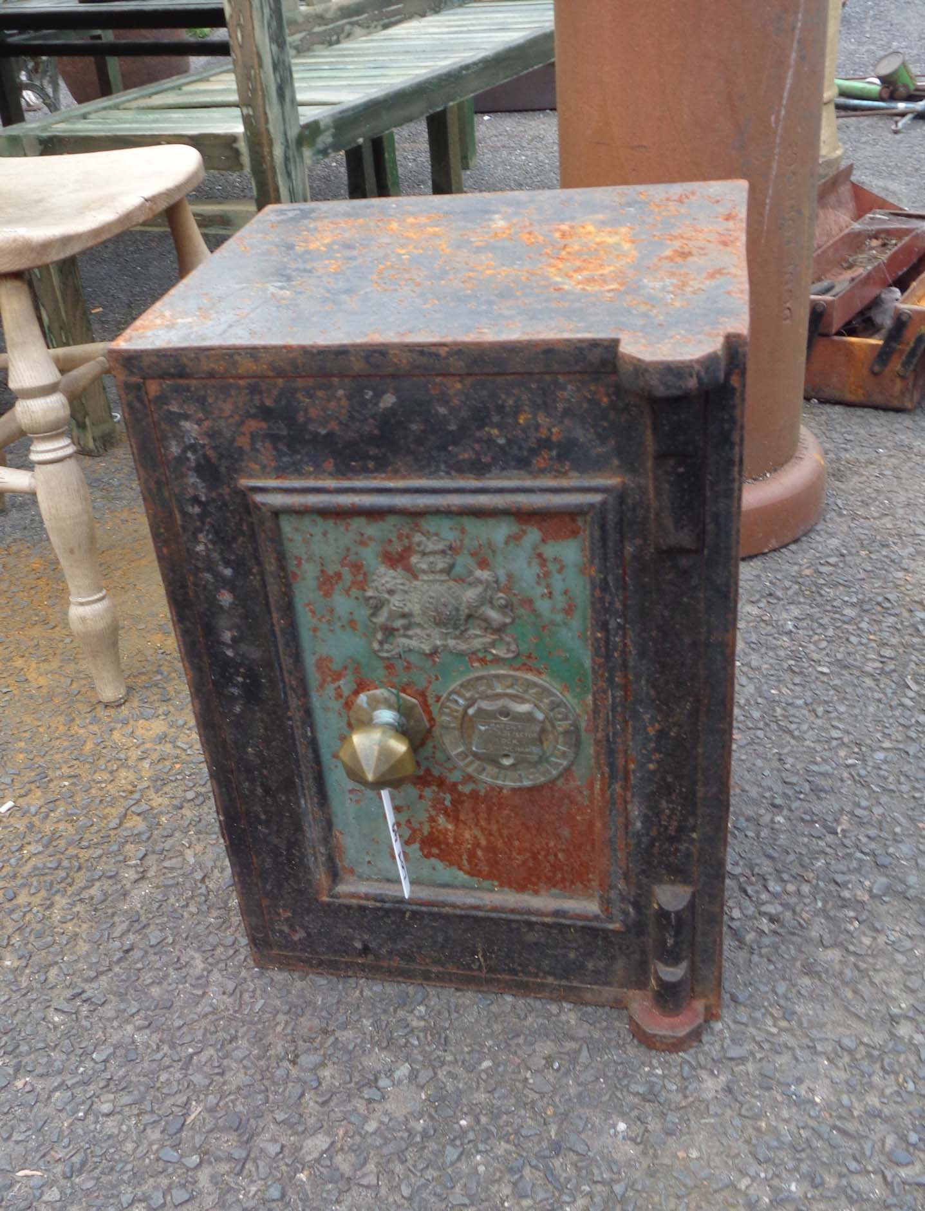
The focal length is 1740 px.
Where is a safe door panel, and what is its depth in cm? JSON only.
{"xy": [472, 681], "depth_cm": 105.4}
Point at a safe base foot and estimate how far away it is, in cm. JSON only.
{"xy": [665, 1023], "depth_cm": 113.0}
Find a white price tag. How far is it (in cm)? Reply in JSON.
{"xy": [396, 842], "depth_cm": 111.7}
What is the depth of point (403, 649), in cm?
104.8
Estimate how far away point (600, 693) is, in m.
1.036
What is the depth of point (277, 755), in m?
1.105
